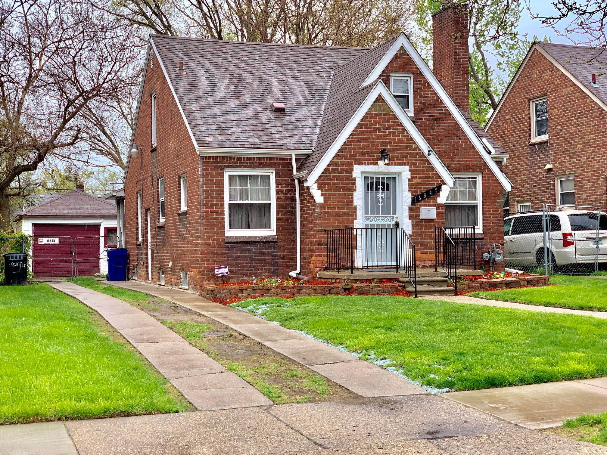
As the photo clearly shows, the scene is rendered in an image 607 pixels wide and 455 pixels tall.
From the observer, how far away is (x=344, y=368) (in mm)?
8219

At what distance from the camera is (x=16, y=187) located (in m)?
34.9

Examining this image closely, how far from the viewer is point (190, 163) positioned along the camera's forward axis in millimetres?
18016

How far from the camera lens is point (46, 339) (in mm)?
9570

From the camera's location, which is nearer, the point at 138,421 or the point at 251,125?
the point at 138,421

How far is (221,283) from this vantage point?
1727 cm

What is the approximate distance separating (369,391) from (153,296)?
10830mm

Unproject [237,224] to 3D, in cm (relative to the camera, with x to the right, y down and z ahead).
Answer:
(-176, -7, 1777)

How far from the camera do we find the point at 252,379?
770cm

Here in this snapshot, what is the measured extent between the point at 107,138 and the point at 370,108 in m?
25.1

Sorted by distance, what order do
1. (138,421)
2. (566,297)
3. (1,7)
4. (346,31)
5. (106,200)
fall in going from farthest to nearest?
1. (106,200)
2. (346,31)
3. (1,7)
4. (566,297)
5. (138,421)

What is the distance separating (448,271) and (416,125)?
14.2 ft

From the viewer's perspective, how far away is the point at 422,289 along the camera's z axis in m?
15.3

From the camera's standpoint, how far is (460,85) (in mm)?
20844

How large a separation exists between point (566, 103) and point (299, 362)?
19.2 meters

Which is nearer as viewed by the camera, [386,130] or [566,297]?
[566,297]

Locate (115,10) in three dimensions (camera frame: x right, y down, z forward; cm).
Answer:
(-888, -1025, 3159)

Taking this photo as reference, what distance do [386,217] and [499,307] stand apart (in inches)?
211

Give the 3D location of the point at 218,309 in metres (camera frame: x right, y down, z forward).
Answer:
(-1.75, 1.69, 13.79)

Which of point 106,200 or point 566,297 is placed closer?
point 566,297

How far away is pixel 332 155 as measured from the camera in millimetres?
16609

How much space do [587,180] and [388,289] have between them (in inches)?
462

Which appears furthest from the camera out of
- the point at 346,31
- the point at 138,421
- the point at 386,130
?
the point at 346,31
